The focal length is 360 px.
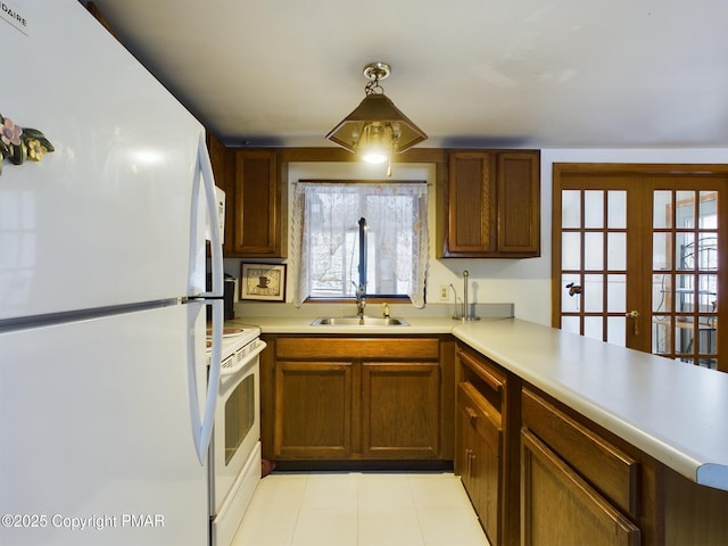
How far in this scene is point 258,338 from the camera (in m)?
2.25

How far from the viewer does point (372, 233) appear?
9.22 ft

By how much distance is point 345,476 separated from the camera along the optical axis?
2.26 metres

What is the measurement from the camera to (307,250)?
2.77 metres

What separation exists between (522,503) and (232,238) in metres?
2.22

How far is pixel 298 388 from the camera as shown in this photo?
7.50 ft

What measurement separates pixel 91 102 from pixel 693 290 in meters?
3.75

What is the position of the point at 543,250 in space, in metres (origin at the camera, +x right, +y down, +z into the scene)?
(1.41, -0.17, 2.84)

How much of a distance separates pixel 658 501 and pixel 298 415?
6.13ft

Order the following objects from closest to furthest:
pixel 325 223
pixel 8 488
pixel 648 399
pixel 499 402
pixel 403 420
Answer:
pixel 8 488, pixel 648 399, pixel 499 402, pixel 403 420, pixel 325 223

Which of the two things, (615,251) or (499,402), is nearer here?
(499,402)

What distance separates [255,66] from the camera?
1731mm

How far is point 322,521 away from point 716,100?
3.14 m

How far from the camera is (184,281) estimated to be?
1.00m

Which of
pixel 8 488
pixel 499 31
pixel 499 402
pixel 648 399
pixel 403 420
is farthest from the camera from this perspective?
pixel 403 420

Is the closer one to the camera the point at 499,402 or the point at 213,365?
the point at 213,365

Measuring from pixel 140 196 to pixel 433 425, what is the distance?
81.8 inches

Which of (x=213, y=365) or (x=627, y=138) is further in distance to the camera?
(x=627, y=138)

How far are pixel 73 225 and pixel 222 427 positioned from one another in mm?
1217

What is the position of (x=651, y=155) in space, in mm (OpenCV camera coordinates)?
(2222, -911, 2801)

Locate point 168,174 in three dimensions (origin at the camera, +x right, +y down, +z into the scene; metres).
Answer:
(-0.49, -0.25, 0.91)

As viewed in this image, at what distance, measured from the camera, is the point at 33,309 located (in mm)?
542

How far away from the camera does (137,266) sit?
784 millimetres
